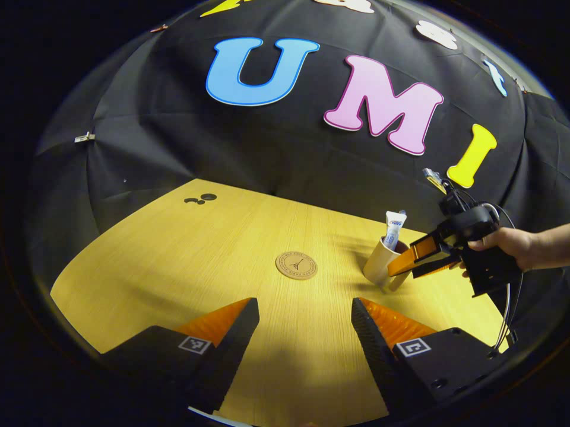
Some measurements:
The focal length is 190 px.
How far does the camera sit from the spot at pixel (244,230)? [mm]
450 mm

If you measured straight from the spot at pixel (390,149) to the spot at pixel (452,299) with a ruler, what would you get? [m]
0.539 m

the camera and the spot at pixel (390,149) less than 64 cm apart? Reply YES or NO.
YES

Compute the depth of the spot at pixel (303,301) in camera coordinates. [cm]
29.3 cm

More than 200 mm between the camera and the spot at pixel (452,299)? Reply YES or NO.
YES

